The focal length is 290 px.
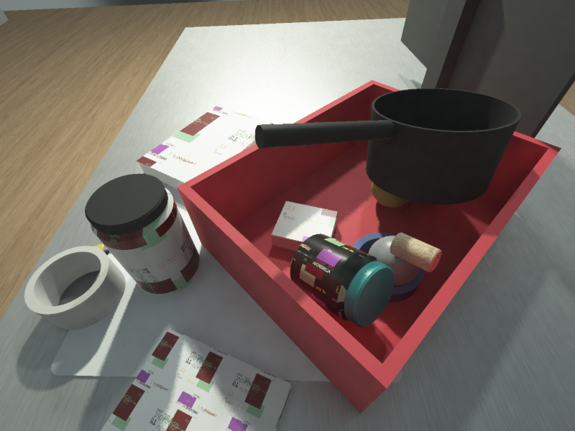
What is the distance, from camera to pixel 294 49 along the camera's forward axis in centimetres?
96.6

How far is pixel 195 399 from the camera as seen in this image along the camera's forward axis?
302 mm

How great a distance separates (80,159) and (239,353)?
1.80 meters

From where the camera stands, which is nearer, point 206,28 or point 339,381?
point 339,381

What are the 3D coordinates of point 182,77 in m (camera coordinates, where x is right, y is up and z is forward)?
(-0.304, 0.400, 0.849)

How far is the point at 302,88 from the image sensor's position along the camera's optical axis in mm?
781

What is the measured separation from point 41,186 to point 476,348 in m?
1.94

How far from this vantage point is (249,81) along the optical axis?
82.0 centimetres

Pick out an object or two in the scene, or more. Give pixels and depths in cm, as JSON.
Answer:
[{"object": "box", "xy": [302, 225], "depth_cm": 42.8}, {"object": "book", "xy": [200, 146], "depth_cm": 56.3}, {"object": "monitor", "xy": [497, 51], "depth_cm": 45.1}]

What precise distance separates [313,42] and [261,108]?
18.25 inches

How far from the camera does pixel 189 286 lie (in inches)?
15.79

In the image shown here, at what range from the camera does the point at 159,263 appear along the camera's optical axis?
1.101ft

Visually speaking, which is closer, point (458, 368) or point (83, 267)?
point (458, 368)

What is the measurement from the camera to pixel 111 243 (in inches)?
11.74

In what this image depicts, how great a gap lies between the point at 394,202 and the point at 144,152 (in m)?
0.51

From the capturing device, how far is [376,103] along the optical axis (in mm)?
411

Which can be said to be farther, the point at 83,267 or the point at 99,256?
the point at 83,267

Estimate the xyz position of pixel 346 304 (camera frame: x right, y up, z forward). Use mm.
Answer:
(59, -89, 293)
